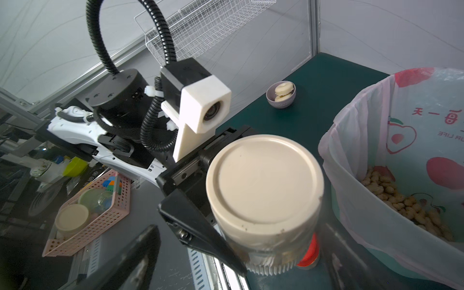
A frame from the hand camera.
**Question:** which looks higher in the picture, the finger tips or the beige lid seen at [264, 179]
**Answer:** the beige lid seen at [264, 179]

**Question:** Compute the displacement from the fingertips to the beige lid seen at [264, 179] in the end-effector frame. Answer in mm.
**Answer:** 17 mm to the right, 19 mm up and 23 mm forward

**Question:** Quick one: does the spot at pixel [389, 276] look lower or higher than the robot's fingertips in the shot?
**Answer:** lower

